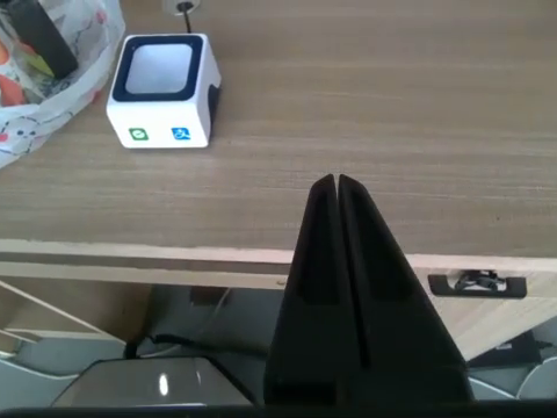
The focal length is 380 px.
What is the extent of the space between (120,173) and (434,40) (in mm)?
442

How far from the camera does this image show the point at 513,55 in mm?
484

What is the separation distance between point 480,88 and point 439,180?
16.1 centimetres

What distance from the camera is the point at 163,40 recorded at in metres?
0.422

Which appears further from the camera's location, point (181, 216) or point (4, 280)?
point (4, 280)

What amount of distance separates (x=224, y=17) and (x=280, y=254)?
1.277 ft

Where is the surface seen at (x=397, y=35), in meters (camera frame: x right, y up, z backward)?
(0.167, 0.243, -0.516)

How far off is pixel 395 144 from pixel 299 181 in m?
0.117

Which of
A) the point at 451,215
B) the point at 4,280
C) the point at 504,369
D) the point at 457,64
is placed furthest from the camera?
the point at 504,369

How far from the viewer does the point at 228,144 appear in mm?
429

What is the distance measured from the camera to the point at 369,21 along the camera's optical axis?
0.538 m

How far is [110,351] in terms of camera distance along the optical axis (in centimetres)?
104.7

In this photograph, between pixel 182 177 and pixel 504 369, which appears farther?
pixel 504 369

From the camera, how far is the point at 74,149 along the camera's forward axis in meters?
0.441

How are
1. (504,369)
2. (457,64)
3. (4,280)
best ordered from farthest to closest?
(504,369) > (4,280) > (457,64)

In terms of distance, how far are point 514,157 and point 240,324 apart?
2.704 ft

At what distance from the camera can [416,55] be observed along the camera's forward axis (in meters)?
0.492

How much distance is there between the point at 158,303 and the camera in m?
1.083

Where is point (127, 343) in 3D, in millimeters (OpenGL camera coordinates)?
(-391, -349, -1004)

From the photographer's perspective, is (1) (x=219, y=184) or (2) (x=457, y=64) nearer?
(1) (x=219, y=184)

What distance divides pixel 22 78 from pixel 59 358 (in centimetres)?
87.5

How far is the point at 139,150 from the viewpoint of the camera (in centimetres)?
43.4

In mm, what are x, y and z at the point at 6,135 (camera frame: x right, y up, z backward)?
(-271, 74, -391)
